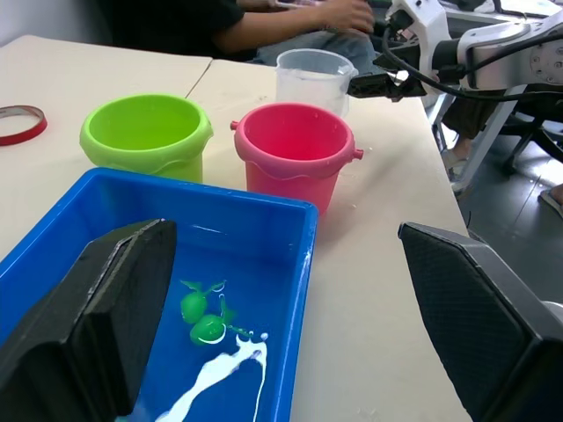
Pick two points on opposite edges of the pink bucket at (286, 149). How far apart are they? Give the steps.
True size ≈ 10.3 cm
Edge pixels: (235, 133), (341, 167)
Size in pixels = √((341 - 235)² + (167 - 133)²) = 111 px
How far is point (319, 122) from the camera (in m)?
0.362
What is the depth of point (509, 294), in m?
0.062
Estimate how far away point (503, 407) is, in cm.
6.3
